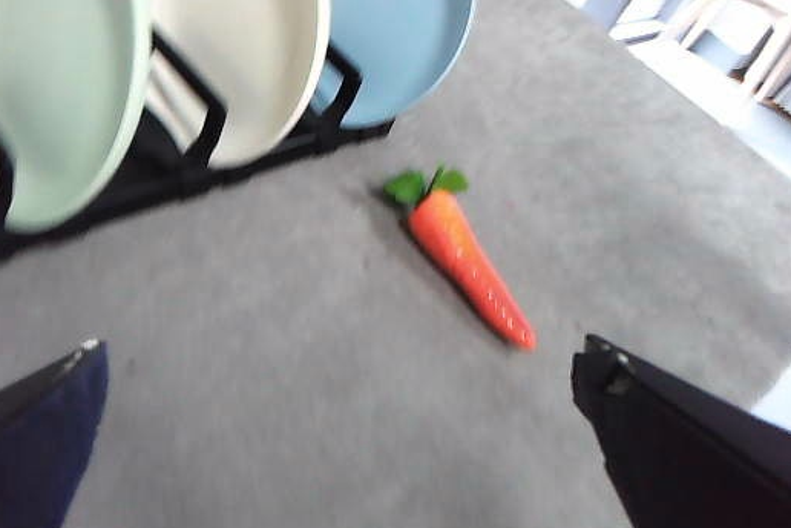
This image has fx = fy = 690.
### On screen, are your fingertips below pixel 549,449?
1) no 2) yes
1

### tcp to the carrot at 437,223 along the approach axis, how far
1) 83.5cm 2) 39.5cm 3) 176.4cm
2

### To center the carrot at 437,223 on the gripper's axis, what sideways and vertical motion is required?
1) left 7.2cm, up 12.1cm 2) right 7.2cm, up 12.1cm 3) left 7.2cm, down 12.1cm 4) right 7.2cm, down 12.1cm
4

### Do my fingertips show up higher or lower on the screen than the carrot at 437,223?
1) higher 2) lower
2

